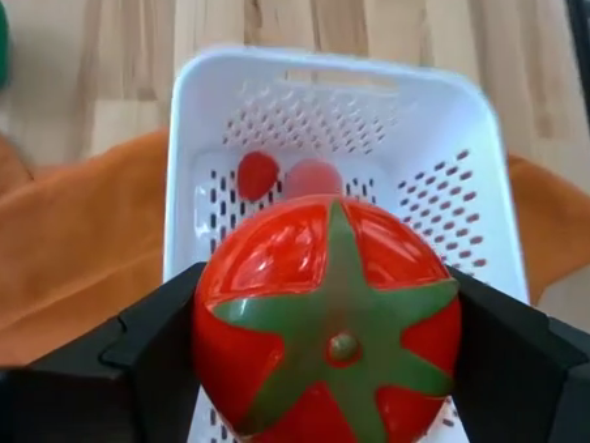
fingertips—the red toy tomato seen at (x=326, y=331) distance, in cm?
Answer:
3.6 centimeters.
